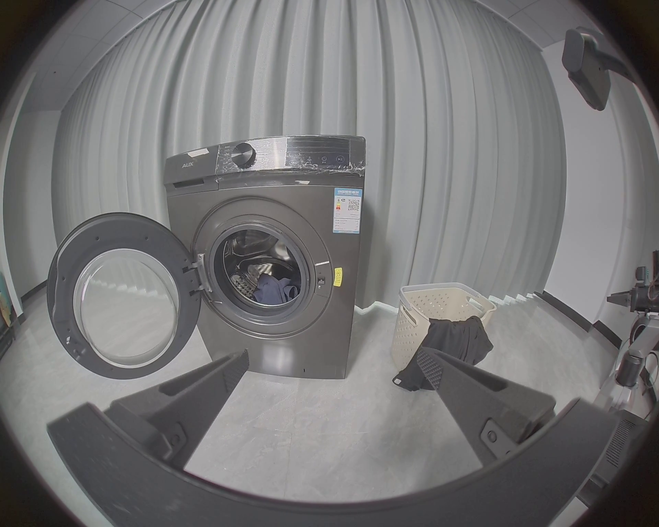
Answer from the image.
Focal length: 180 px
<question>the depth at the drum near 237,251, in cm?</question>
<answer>79.4cm</answer>
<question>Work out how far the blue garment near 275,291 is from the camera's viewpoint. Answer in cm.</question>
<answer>66.4cm</answer>
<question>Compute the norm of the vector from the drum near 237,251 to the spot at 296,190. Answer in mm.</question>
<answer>540mm</answer>
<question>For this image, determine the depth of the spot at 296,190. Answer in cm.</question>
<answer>40.6cm</answer>
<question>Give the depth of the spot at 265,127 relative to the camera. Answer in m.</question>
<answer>0.754m</answer>
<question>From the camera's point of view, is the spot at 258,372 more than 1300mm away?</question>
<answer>no</answer>
